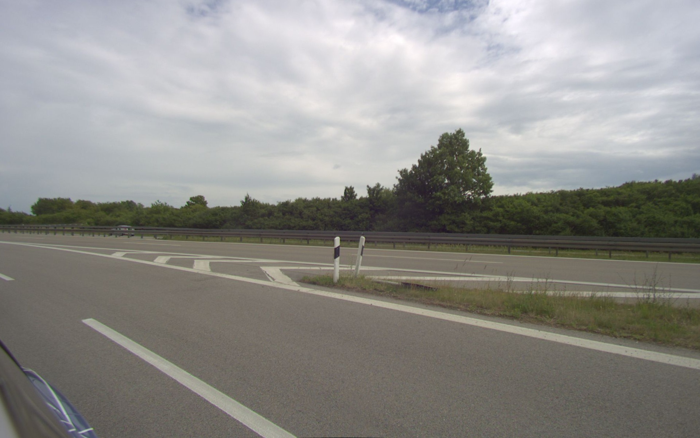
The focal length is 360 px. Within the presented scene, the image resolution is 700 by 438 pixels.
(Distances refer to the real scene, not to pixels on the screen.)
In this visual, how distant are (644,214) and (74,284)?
1491 inches

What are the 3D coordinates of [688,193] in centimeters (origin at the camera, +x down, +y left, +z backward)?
(-194, -2814, -2972)

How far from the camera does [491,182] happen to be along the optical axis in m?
40.2

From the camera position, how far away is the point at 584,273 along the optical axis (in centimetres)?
1024

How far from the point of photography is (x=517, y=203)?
36.0 metres

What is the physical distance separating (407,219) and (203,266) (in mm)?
32700

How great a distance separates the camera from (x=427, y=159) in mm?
40187

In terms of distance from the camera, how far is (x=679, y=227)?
27669 mm

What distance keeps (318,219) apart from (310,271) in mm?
35552

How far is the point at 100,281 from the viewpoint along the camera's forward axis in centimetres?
890

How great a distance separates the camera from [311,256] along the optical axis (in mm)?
15269

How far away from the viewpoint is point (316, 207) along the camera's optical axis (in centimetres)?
4892

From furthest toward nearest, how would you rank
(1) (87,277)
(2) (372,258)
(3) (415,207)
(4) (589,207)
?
(3) (415,207)
(4) (589,207)
(2) (372,258)
(1) (87,277)

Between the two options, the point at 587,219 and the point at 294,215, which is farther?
the point at 294,215

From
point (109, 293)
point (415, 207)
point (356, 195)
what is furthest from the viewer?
point (356, 195)

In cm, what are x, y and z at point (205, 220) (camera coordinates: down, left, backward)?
(38, 2104, -5495)

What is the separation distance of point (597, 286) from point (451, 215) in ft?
103

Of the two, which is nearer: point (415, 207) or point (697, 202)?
point (697, 202)

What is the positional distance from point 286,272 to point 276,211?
138ft

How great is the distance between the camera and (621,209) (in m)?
30.8

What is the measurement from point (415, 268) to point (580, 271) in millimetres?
4890

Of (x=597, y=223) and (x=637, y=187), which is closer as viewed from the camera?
(x=597, y=223)

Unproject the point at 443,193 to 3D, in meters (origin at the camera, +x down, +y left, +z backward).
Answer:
(-2.41, -10.37, -38.16)
